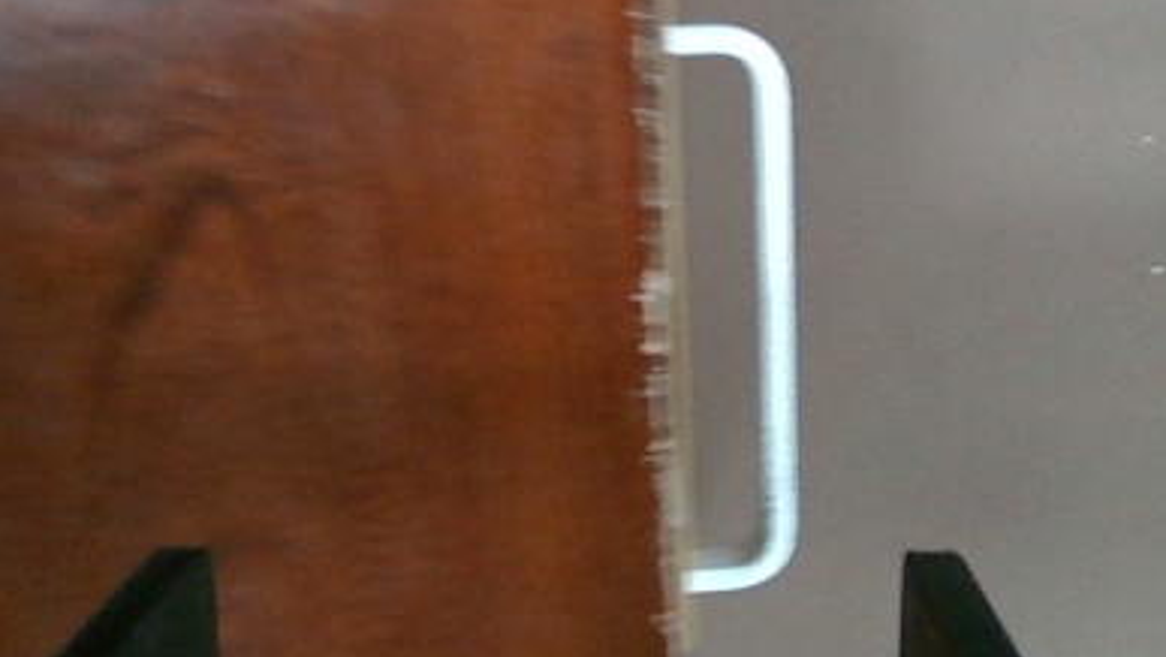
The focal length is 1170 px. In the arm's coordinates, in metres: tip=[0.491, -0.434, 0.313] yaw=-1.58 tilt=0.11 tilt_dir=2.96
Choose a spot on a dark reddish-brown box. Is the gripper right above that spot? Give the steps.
Dark reddish-brown box: pixel (143, 218)
Going straight down, the gripper lands at: (594, 348)
Error right in the picture ~ -0.101 m
Error up in the picture ~ 0.032 m
Picture right, in the arm's axes = (cos(yaw), sin(yaw)) = (cos(-1.58), sin(-1.58)) = (-0.009, -1.000)
Picture up, in the arm's axes = (-sin(yaw), cos(yaw)) = (1.000, -0.009)
Move = error right * picture right + error up * picture up = -0.101 * (-0.009, -1.000) + 0.032 * (1.000, -0.009) = (0.033, 0.101) m
Target = tip + move = (0.491, -0.434) + (0.033, 0.101) = (0.524, -0.333) m
Length of the move = sqrt(0.033**2 + 0.101**2) = 0.106 m
Lined up (within 0.02 m)? 0.106 >= 0.02, so no
